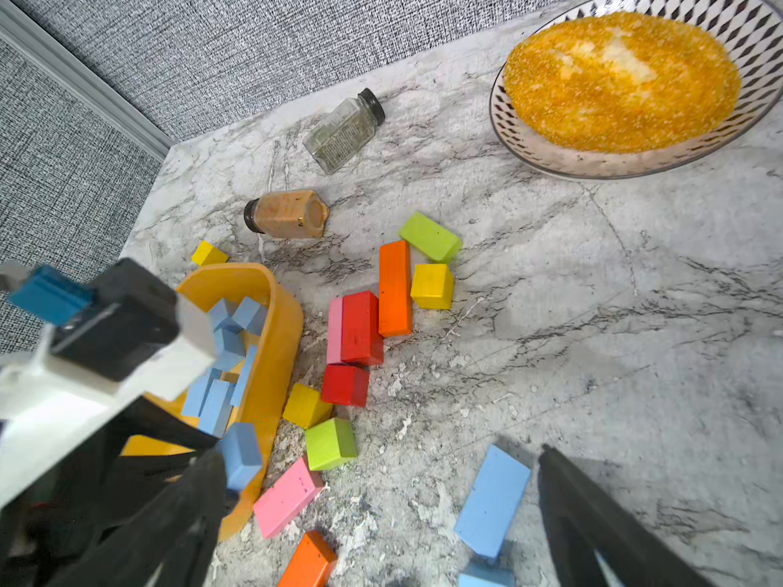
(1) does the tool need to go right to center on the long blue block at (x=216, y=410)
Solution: no
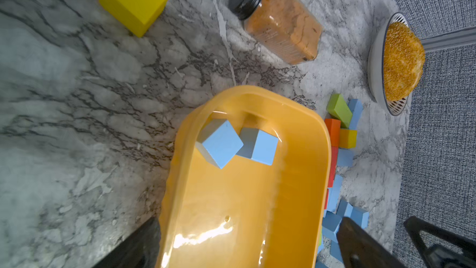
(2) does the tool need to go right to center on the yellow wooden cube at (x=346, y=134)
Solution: yes
